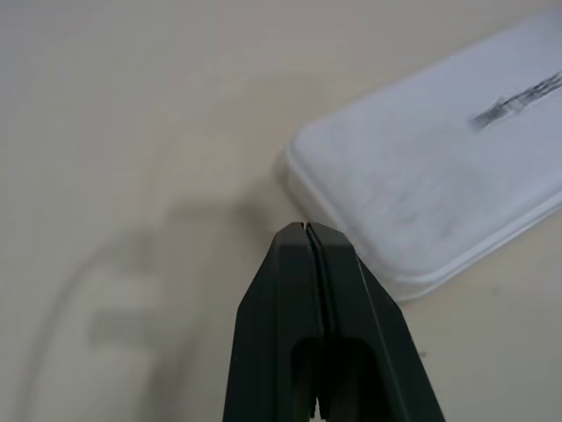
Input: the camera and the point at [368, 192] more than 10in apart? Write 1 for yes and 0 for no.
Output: 0
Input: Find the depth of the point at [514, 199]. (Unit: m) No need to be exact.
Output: Approximately 0.12m
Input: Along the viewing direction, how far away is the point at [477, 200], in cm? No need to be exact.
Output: Approximately 12cm
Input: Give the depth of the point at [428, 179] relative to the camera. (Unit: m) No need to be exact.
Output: Approximately 0.13m
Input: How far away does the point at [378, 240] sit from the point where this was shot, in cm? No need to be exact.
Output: Approximately 12cm
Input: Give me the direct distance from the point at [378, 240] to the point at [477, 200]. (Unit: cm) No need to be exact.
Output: Approximately 4cm
